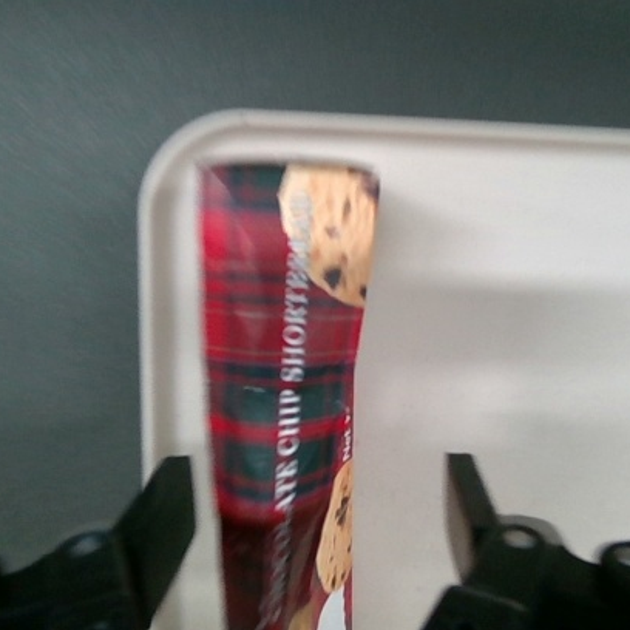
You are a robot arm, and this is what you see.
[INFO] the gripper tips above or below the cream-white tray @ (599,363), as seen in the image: below
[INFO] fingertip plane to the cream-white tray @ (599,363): 7.8cm
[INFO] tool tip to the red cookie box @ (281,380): 4.7cm
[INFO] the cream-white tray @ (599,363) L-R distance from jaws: right: 11.0cm
